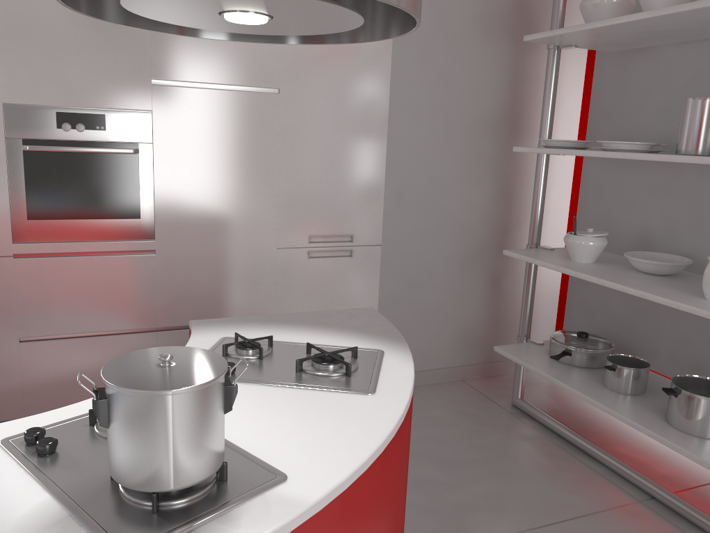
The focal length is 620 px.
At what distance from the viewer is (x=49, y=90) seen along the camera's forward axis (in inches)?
104

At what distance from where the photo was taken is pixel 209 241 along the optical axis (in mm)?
3043

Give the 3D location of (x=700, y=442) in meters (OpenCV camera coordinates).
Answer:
(1.26, 0.64, 2.24)

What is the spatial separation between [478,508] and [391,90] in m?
2.07

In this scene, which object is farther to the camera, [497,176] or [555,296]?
[555,296]

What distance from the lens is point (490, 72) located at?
3.47m

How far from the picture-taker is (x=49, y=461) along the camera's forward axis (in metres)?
1.04

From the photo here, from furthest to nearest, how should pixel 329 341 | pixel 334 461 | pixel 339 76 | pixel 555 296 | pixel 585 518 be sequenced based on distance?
pixel 555 296 → pixel 339 76 → pixel 585 518 → pixel 329 341 → pixel 334 461

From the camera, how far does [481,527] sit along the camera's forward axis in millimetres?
2373

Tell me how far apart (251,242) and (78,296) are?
2.76ft

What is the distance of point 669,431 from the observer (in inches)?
91.6

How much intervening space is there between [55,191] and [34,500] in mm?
2092

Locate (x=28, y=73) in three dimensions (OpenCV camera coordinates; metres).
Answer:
(-1.38, -0.81, 2.60)

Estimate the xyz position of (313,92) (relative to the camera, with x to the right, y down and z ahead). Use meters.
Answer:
(-0.21, -0.87, 3.09)

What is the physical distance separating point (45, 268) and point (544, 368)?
7.69 feet

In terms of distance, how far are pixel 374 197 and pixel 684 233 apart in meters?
1.51

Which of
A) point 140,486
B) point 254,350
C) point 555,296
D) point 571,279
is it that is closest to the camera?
point 140,486

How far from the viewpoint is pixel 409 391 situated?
55.7 inches

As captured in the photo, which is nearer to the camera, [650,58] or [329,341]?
[329,341]

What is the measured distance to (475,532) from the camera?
2337mm

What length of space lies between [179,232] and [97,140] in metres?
0.55

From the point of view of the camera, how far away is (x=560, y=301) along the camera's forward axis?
157 inches

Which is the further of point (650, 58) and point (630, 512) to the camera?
point (650, 58)
